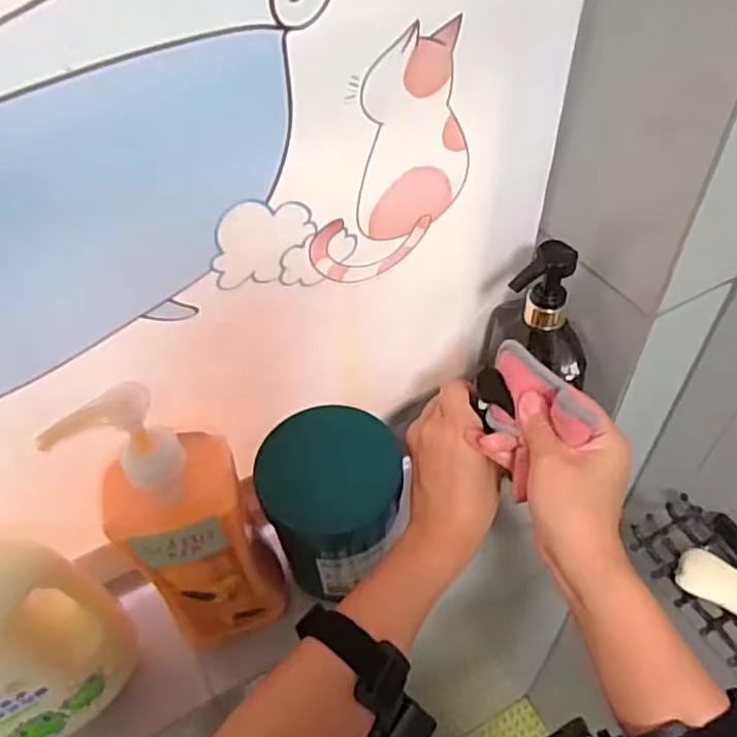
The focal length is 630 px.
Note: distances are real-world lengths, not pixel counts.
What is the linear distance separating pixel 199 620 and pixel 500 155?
1.335 ft

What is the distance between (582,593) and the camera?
0.36 metres

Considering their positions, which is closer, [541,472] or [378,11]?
[378,11]

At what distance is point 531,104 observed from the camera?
39.8cm

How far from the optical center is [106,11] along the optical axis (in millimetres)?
245

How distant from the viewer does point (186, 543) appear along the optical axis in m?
0.40

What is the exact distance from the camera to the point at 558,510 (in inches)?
14.42

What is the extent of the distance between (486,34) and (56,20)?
220 mm

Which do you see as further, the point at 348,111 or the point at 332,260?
the point at 332,260

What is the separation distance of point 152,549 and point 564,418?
0.27 metres

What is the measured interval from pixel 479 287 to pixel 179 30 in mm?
313

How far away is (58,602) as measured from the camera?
408 millimetres

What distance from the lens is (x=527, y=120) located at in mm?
406

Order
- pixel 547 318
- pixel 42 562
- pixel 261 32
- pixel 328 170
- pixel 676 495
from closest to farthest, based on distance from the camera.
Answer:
pixel 261 32 → pixel 328 170 → pixel 42 562 → pixel 547 318 → pixel 676 495

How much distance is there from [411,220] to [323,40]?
0.472ft

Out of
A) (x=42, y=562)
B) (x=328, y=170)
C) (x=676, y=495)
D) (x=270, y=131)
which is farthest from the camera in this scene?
(x=676, y=495)

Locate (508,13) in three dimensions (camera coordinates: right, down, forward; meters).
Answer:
(0.077, -0.195, 0.342)

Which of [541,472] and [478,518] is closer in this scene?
[541,472]

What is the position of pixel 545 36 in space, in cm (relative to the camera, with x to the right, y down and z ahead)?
(10.3, -19.4, 36.4)

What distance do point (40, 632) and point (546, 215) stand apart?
18.02 inches

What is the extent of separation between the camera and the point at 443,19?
325mm

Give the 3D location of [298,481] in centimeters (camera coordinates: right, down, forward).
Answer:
(-5.4, 8.7, 48.4)

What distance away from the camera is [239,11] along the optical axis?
0.27 meters
